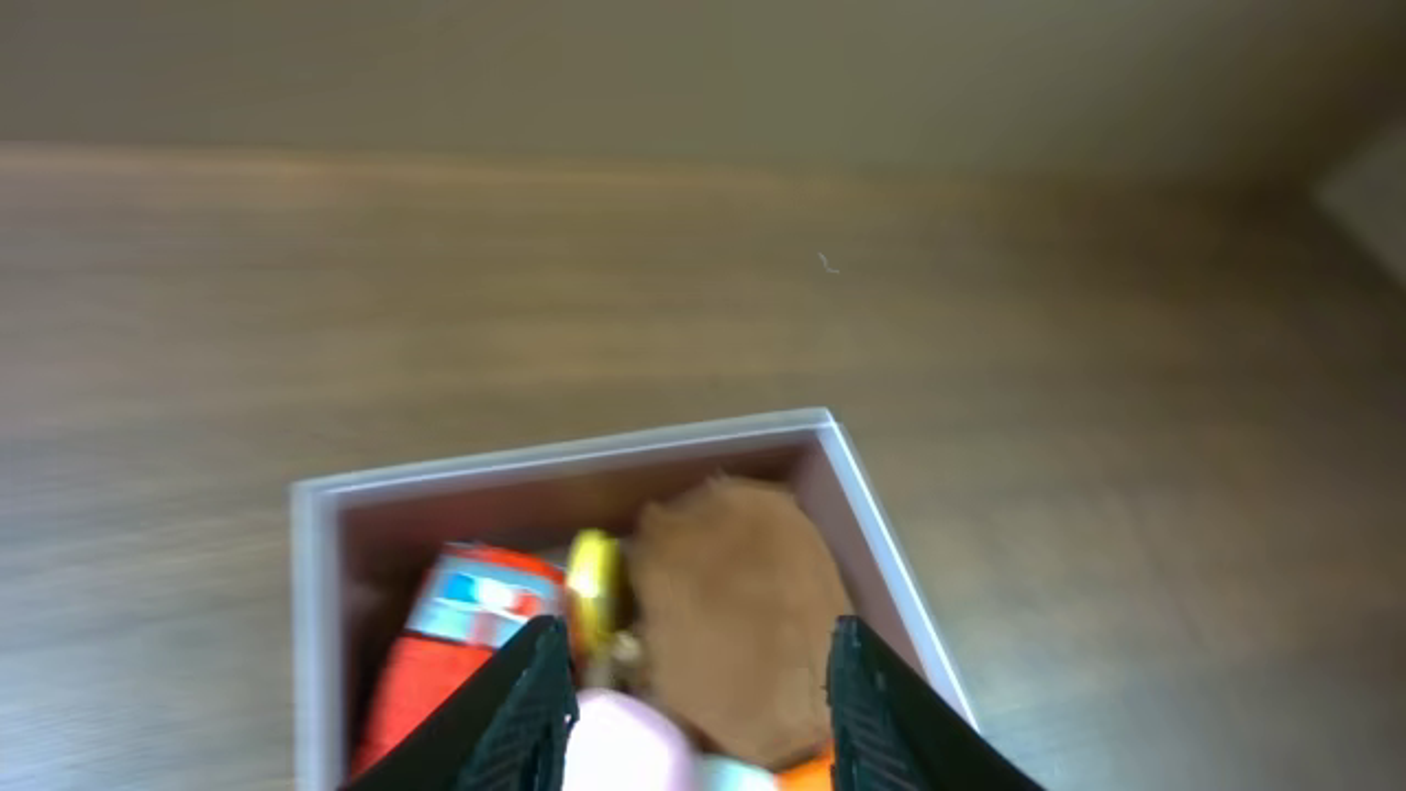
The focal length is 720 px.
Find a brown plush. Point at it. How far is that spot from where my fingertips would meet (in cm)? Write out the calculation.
Where the fingertips would meet: pixel (698, 650), depth ≈ 9.5 cm
Brown plush: pixel (739, 589), depth ≈ 24.6 cm
Ahead = object depth - fingertip depth = 24.6 - 9.5 = 15.1 cm
Right of the fingertips ≈ 1.2 cm
Down from the fingertips ≈ 3.2 cm
Straight-line distance = √(ahead² + right² + down²) = √(15.1² + 1.2² + 3.2²) = 15.5 cm
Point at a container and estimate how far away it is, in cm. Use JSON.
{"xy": [515, 497], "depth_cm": 26.3}
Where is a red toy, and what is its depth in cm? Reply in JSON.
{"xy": [491, 585], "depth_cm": 23.7}
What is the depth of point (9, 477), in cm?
28.7
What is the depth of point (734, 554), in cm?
25.1
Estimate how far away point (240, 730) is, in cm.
25.7
